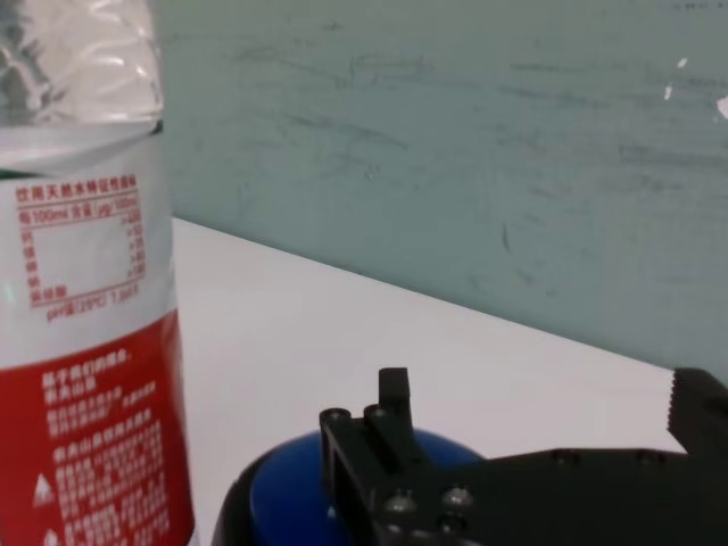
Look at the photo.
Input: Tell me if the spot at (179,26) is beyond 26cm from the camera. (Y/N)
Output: Y
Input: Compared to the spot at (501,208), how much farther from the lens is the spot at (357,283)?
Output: 7.1cm
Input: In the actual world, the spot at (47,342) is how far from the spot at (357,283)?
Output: 34.7cm
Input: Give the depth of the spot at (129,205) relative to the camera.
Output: 12.1cm
